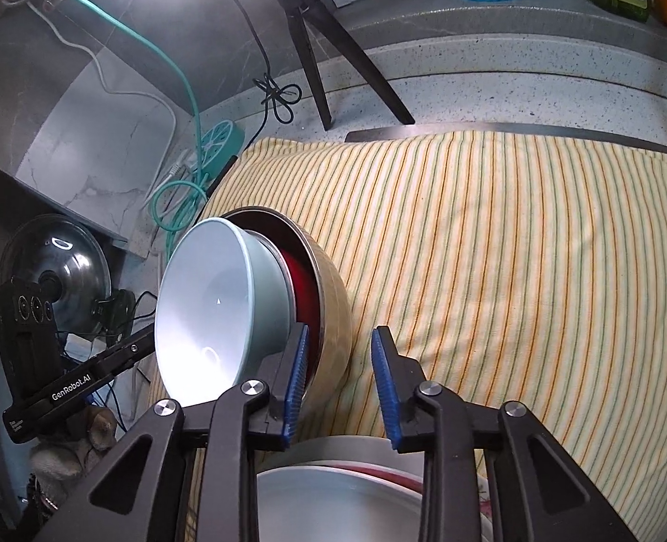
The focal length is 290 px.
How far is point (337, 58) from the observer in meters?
0.31

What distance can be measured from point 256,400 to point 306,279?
0.08 metres

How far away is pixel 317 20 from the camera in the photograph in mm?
181

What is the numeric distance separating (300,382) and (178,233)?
0.41 m

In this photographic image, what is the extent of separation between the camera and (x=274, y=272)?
0.13 m

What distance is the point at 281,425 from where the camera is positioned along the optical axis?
0.07 m

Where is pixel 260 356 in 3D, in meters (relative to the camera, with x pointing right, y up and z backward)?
(-0.031, -0.037, -0.117)

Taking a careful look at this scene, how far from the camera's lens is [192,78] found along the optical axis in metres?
0.39

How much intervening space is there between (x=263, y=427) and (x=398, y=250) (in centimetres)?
15.2

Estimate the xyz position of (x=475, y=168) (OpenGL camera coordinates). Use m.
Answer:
(0.105, 0.075, -0.186)

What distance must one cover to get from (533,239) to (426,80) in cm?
24.8

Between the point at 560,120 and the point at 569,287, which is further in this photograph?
the point at 560,120

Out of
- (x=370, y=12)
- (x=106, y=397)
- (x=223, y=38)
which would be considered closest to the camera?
(x=370, y=12)

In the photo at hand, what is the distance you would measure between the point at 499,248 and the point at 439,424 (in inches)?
5.27

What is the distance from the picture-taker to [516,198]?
0.16m

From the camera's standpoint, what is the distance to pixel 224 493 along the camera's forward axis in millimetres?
42

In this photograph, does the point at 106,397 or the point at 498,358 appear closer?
the point at 498,358

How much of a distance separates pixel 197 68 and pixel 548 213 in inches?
20.73

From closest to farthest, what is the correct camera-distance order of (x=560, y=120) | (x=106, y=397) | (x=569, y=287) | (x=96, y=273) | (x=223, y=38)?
1. (x=569, y=287)
2. (x=560, y=120)
3. (x=223, y=38)
4. (x=106, y=397)
5. (x=96, y=273)

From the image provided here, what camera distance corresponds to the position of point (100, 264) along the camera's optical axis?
0.48 m

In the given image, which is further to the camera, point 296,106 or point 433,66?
point 296,106

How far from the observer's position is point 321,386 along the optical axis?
0.432 ft

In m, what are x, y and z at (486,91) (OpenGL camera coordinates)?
(0.166, 0.193, -0.237)
